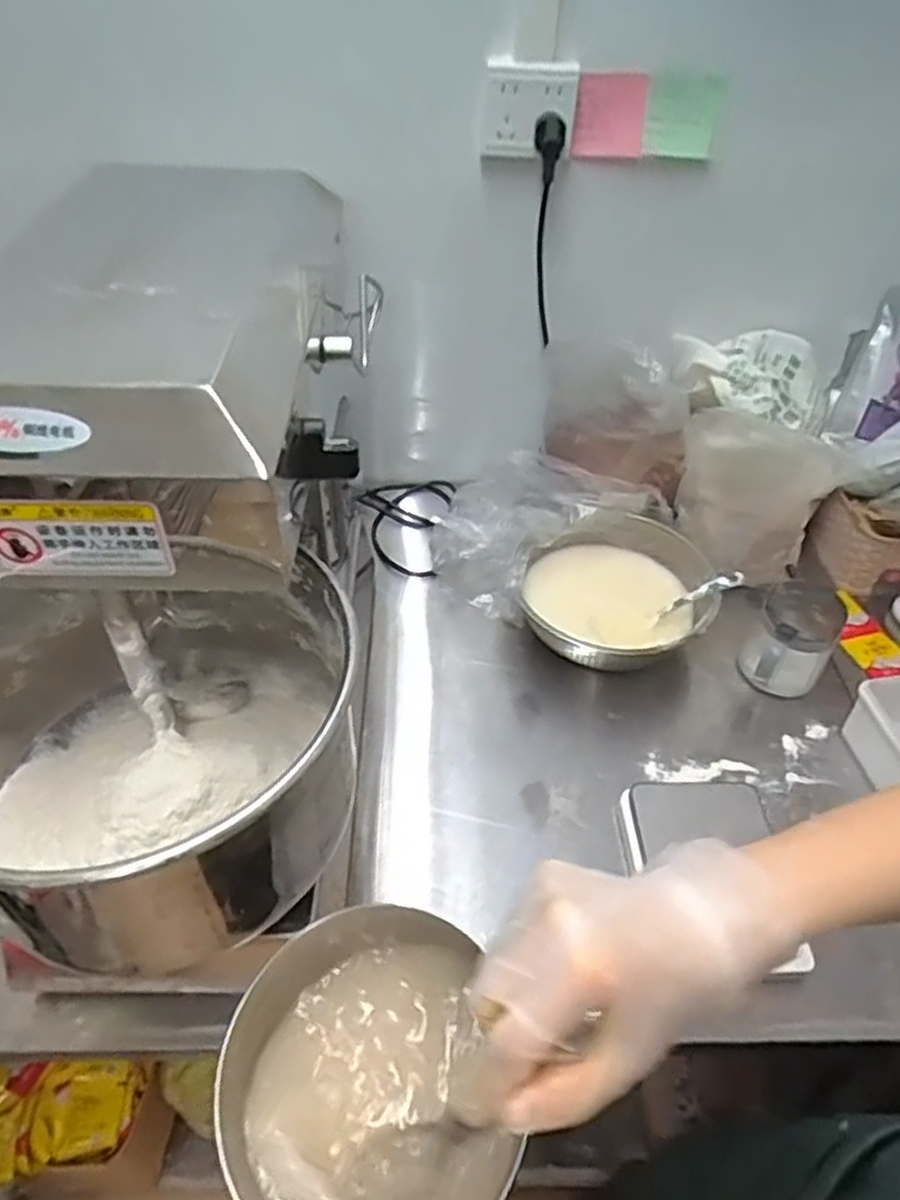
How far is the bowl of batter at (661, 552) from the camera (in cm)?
89.4
